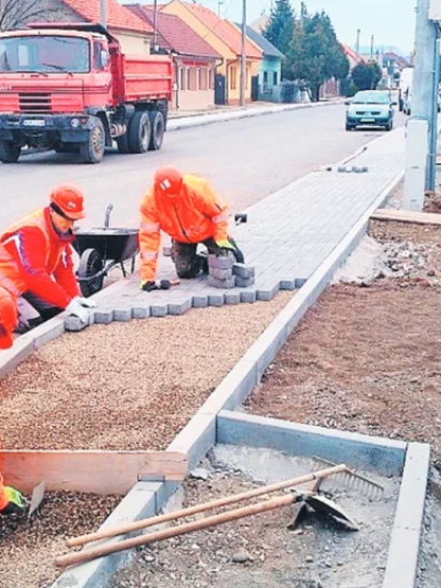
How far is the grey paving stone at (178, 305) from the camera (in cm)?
762.9
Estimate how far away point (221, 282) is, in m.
8.188
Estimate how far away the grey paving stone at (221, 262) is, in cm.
811.7
